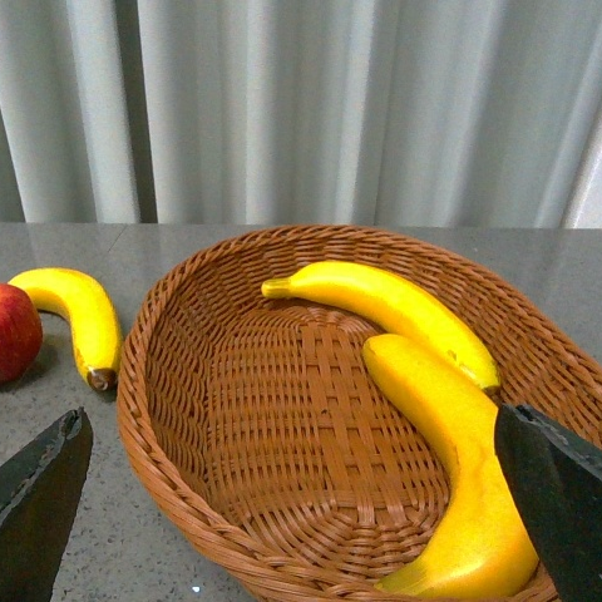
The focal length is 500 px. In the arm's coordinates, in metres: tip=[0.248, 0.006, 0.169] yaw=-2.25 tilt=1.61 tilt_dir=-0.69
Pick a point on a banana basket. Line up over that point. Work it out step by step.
Banana basket: at (264, 439)
Going straight down, the gripper lands: below the picture
Gap right in the picture: about 0.004 m
Gap up in the picture: about 0.146 m
Picture right, in the arm's axes = (cos(yaw), sin(yaw)) = (cos(-2.25), sin(-2.25)) = (-0.628, -0.778)
Picture up, in the arm's axes = (-sin(yaw), cos(yaw)) = (0.778, -0.628)
Move = gap right * picture right + gap up * picture up = 0.004 * (-0.628, -0.778) + 0.146 * (0.778, -0.628) = (0.111, -0.095) m
New position = tip + move = (0.248, 0.006) + (0.111, -0.095) = (0.359, -0.089) m
Distance to move = sqrt(0.111^2 + (-0.095)^2) = 0.146 m
Lined up before the move (within 0.02 m)? 0.146 >= 0.02, so no
